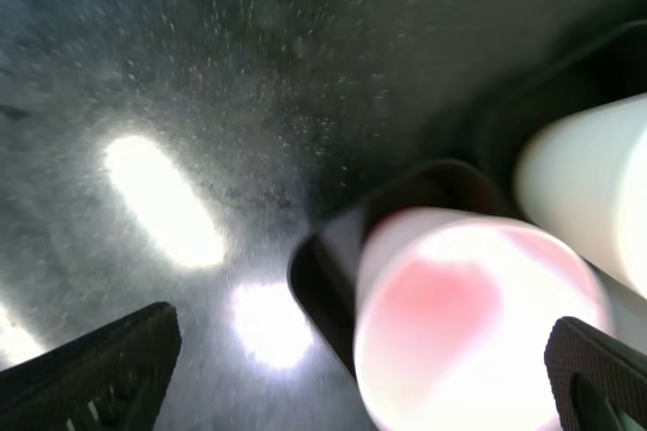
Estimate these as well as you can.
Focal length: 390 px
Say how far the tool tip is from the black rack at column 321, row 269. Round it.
about 0.09 m

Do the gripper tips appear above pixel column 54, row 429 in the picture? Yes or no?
yes

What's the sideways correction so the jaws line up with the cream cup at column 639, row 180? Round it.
right by 0.09 m

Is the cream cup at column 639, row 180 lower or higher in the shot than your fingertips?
higher

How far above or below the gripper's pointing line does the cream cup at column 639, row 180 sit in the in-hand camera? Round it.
up by 0.03 m

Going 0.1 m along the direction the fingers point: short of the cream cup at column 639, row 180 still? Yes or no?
no

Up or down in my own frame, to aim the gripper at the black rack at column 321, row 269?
down

